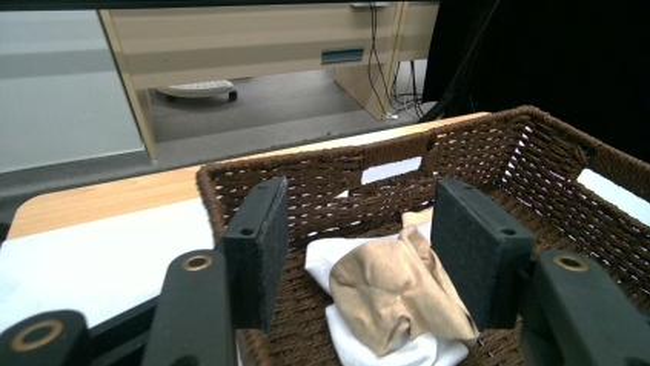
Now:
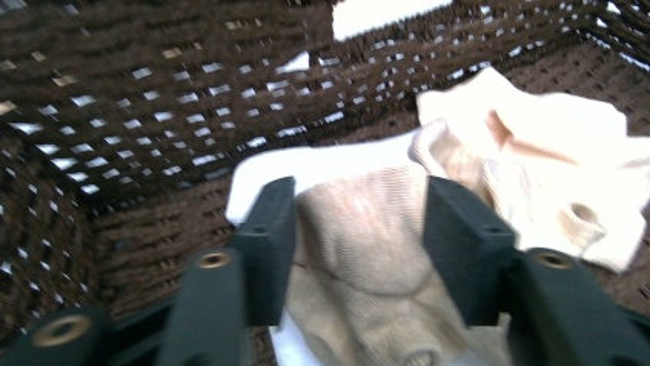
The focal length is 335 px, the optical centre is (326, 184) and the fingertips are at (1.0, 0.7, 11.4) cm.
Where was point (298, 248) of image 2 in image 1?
[350, 276]
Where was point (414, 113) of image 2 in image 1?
[400, 223]
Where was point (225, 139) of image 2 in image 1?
[299, 230]
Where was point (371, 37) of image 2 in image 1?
[378, 184]
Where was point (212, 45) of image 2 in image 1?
[309, 185]
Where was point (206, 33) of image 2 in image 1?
[308, 180]
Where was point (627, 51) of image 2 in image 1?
[519, 196]
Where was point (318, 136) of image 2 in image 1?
[347, 232]
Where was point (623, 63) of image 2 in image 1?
[517, 202]
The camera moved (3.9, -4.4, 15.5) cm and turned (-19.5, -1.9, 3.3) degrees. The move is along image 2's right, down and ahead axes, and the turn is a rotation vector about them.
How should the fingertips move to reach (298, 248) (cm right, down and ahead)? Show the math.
Match in image 1: (350, 276)
Lens distortion: small
Corrected for the turn = (350, 276) rotated by (19.5, 1.9, -3.3) degrees = (362, 158)
Disparity in y = 158 − 248 = -90 px
Pixels from centre = 158 − 184 = -26 px
Depth = (focal length × move down − pixels from centre × move ahead) ÷ disparity = (335 × (-4.4) − (-26) × 15.5) ÷ (-90) = (-1474 − (-403)) ÷ (-90) = -1071 ÷ (-90) = 11.9 cm
Right of the camera = (x − centre x) × depth ÷ focal length = (298 − 326) × 11.9 ÷ 335 = -1.0 cm
Down from the camera = (y − centre y) × depth ÷ focal length = (248 − 184) × 11.9 ÷ 335 = 2.3 cm
From the fingertips = (right, down, depth) − fingertips = (-1.0, 2.3, 11.9) − (1.0, 0.7, 11.4) = (-2.0, 1.6, 0.5) cm
Between the fingers? maybe
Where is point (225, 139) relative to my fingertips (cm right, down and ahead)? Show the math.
Match in image 1: (299, 230)
Lens distortion: small
Corrected for the turn = (299, 230) rotated by (19.5, 1.9, -3.3) degrees = (309, 116)
Disparity in x = 309 − 225 = 84 px
Pixels from centre = 309 − 326 = -17 px
Depth = (focal length × move right − pixels from centre × move ahead) ÷ disparity = (335 × 3.9 − (-17) × 15.5) ÷ 84 = (1306.5 − (-263.5)) ÷ 84 = 1570 ÷ 84 = 18.7 cm
Right of the camera = (x − centre x) × depth ÷ focal length = (225 − 326) × 18.7 ÷ 335 = -5.6 cm
Down from the camera = (y − centre y) × depth ÷ focal length = (139 − 184) × 18.7 ÷ 335 = -2.5 cm
From the fingertips = (right, down, depth) − fingertips = (-5.6, -2.5, 18.7) − (1.0, 0.7, 11.4) = (-6.6, -3.2, 7.3) cm
Between the fingers? no
